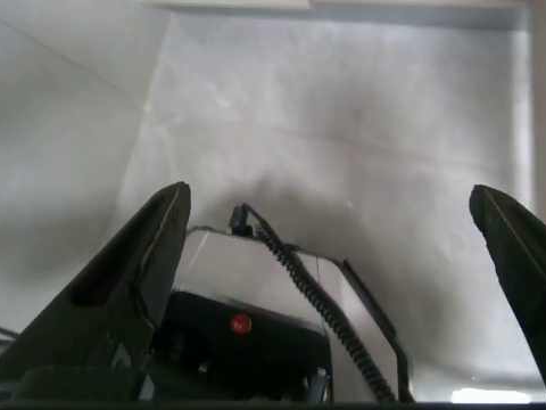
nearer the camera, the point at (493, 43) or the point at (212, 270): the point at (212, 270)
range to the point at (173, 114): 0.912 meters
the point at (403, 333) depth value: 0.640 meters
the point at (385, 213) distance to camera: 0.688 meters
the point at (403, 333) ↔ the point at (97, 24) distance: 0.847 meters
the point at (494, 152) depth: 0.631 meters
